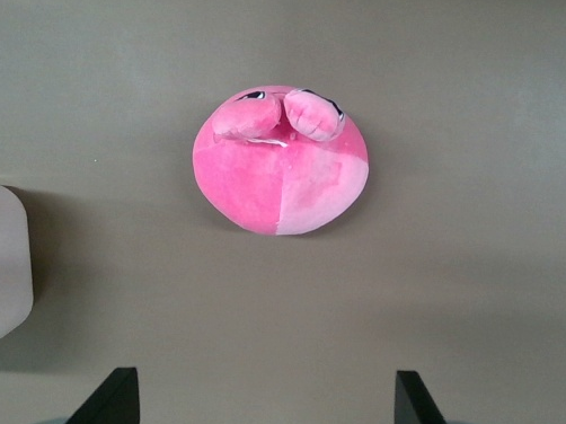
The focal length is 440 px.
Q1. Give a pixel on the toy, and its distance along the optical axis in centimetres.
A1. (281, 166), 40.8 cm

